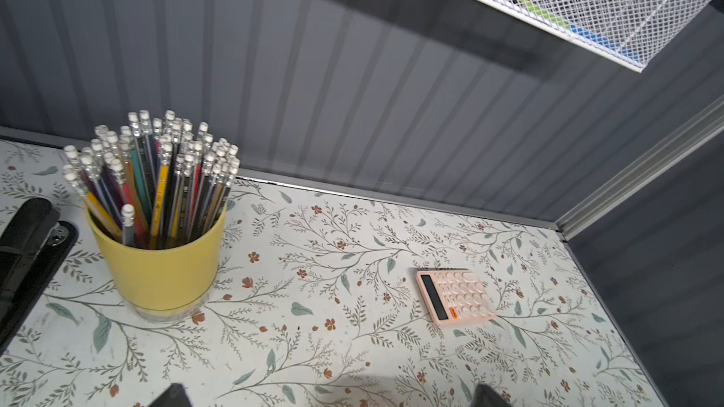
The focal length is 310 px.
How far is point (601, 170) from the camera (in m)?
0.676
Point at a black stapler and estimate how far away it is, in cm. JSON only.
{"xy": [37, 240], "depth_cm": 33.3}
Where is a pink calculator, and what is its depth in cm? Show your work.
Location: (454, 293)
Edges: (454, 269), (457, 323)
Apparent span = √((457 - 454)² + (323 - 269)²) = 54 px
Real span ≈ 9.0 cm
Depth = focal length × real span / apparent span = 310 × 9.0 / 54 = 51.7 cm
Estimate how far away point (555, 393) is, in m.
0.483
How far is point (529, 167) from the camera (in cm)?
64.9
